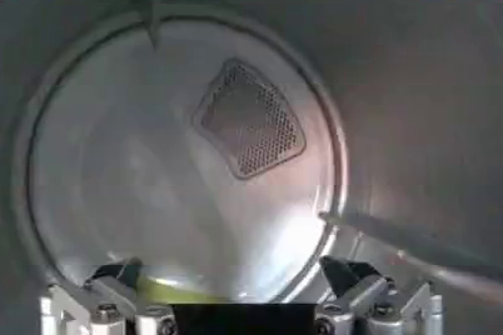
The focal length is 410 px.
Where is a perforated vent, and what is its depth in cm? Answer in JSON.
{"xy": [247, 121], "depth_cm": 81.5}
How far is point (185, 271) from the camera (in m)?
0.850
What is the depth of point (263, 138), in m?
0.821
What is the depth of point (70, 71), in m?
0.768
